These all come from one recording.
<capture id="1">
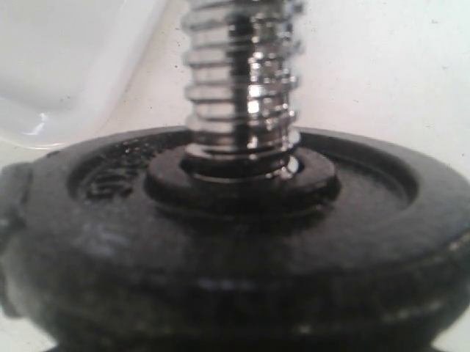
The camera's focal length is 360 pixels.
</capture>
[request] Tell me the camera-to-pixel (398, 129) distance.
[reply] 21.3 centimetres
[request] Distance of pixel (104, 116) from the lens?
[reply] 17.8 centimetres
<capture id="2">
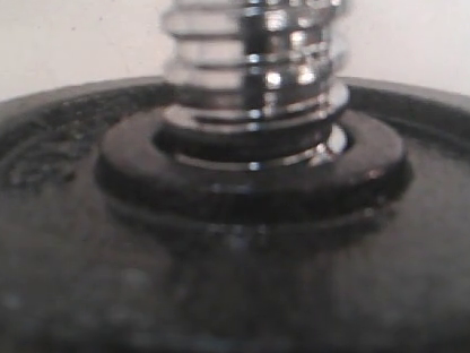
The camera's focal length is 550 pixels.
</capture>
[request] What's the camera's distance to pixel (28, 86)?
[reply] 15.9 centimetres
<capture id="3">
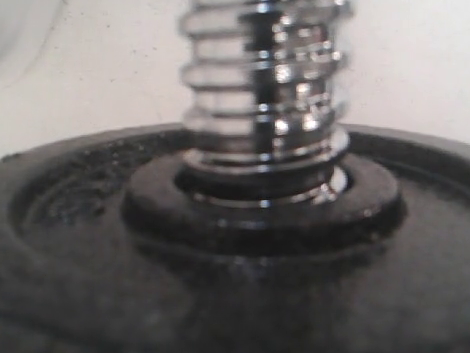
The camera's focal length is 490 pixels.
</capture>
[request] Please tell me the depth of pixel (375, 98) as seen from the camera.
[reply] 17.7 centimetres
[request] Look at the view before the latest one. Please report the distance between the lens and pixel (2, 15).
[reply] 15.5 centimetres
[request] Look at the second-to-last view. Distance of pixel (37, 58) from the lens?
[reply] 15.8 centimetres
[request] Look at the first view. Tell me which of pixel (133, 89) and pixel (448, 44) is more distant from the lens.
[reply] pixel (448, 44)
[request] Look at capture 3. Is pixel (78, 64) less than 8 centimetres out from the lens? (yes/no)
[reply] no
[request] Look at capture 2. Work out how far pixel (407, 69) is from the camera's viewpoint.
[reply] 17.9 centimetres
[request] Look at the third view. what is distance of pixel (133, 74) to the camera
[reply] 16.2 centimetres
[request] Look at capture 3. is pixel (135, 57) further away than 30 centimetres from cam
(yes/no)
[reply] no
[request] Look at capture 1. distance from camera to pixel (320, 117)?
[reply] 20.4 centimetres
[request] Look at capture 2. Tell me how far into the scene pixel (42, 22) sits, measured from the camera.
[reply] 15.7 centimetres
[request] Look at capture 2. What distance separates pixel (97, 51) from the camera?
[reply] 15.9 centimetres
